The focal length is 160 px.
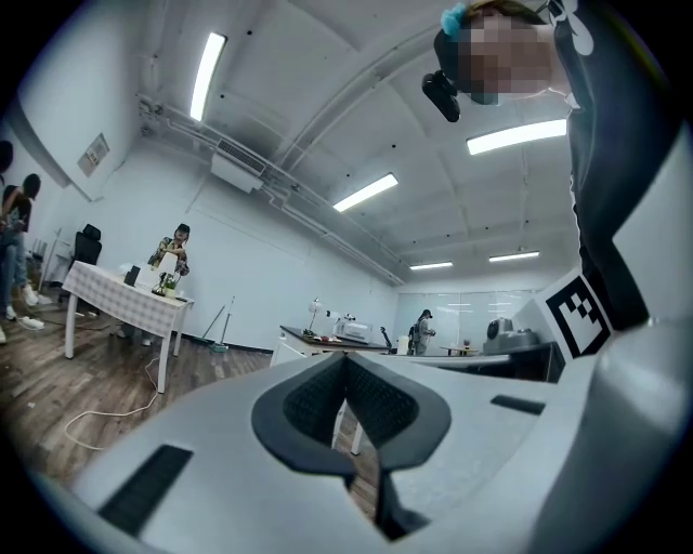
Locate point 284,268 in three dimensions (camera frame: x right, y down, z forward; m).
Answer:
(-1.291, -0.113, 3.362)

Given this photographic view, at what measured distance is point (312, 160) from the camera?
274.7cm

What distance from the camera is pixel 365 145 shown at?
2.323 meters

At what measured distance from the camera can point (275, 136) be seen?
214.8 centimetres

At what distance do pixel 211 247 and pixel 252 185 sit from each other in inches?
51.93

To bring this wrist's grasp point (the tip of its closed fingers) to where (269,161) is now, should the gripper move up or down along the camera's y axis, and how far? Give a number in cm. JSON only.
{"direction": "up", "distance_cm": 180.7}

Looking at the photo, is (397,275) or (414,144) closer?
(414,144)

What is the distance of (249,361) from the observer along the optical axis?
86.17 inches

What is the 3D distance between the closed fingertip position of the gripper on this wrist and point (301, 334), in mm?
1602

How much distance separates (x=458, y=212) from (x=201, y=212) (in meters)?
5.305

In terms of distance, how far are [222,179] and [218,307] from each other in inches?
96.62

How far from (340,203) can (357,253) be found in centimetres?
181.4

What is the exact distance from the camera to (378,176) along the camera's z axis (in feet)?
9.650

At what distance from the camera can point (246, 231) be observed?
9.360 ft

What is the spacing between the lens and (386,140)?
216.4 cm

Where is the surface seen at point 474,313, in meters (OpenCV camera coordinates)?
(3.842, 1.161, 4.054)

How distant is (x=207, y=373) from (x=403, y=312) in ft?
18.574

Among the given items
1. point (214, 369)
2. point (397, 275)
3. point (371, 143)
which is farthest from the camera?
point (397, 275)

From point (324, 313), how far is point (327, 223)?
7.436ft

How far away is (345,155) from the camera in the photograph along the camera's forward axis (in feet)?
8.428

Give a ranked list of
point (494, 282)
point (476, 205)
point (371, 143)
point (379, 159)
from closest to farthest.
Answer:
point (371, 143)
point (379, 159)
point (476, 205)
point (494, 282)

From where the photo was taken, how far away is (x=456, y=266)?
4.964 m

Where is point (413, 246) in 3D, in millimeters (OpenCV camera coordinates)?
(2274, -941, 5212)

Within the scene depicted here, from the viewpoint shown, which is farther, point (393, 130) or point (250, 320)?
point (250, 320)

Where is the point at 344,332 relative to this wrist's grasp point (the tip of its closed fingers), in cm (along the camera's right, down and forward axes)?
(-1.0, 67.6, 186.0)

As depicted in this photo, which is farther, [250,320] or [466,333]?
[466,333]

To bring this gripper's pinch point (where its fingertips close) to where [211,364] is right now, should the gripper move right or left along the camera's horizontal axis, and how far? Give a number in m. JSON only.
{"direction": "left", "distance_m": 1.734}
